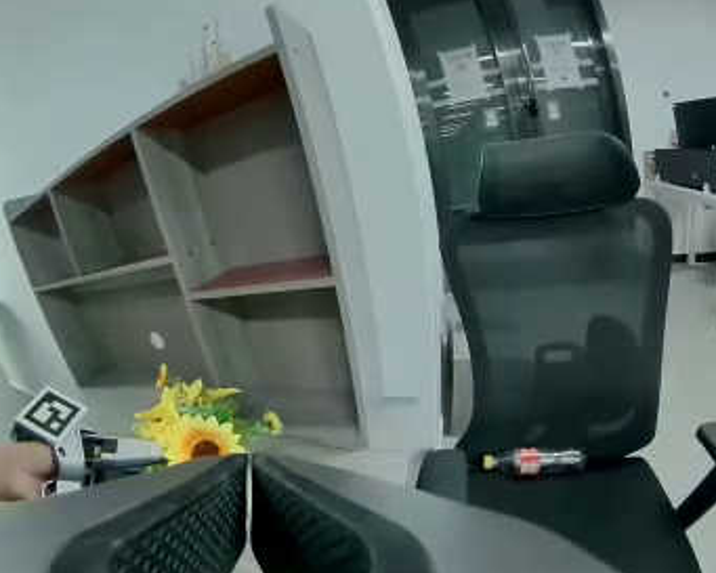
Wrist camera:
1. Which is nearer in depth, point [286, 494] or point [511, 305]?
Point [286, 494]
2. Which one is less deep in the scene, point [261, 305] or point [274, 194]?
Point [274, 194]
3. Could you estimate how far point [66, 51] is from the camera?
Approx. 37.7 cm
4. How far from the camera would you say point [313, 225] is?
Approx. 43.4 cm
